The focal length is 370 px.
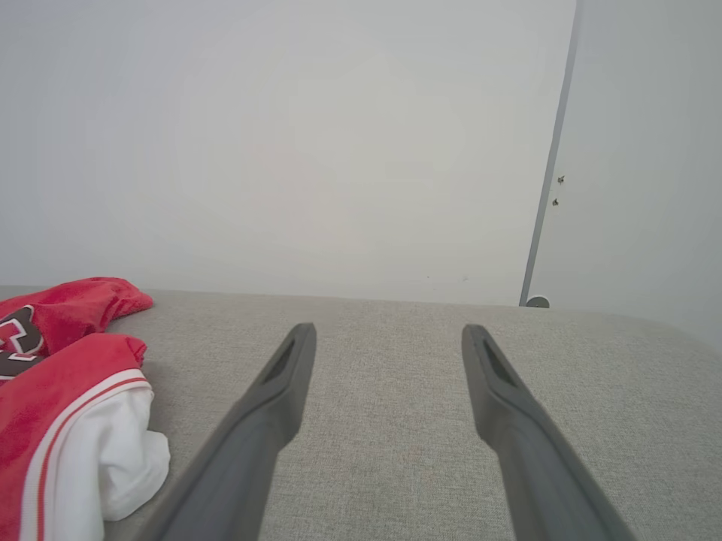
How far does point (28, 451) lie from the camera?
0.19 metres

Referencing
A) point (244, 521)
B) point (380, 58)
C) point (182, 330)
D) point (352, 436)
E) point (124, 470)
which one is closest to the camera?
point (244, 521)

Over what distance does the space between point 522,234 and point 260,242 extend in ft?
1.41

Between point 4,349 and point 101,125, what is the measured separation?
1.504ft

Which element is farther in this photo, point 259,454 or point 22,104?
point 22,104

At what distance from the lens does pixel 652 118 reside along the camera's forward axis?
0.52m

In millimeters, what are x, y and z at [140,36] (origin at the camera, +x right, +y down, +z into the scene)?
(-306, -325, 548)

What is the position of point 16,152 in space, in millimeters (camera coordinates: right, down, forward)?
(-562, -193, 634)

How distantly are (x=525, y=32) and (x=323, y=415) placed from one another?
0.53m

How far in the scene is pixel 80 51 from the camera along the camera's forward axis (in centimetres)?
56.5

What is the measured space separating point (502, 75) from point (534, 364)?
1.303ft

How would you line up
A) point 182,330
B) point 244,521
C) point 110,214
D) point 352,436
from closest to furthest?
point 244,521
point 352,436
point 182,330
point 110,214

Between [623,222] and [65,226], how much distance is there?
0.95 meters

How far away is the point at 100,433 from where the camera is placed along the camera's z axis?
197 mm

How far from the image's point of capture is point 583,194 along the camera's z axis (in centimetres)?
58.7

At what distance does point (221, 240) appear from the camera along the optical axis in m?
0.65

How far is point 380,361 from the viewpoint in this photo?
31.7 centimetres

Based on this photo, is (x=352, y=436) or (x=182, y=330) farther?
(x=182, y=330)

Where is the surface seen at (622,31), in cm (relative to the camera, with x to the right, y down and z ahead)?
(35.1, -32.2, 48.6)

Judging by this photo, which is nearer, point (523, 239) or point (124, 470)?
point (124, 470)

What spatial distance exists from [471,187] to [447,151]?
6.5 cm

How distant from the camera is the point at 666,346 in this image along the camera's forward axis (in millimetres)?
353

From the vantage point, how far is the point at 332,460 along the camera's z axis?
22.5cm
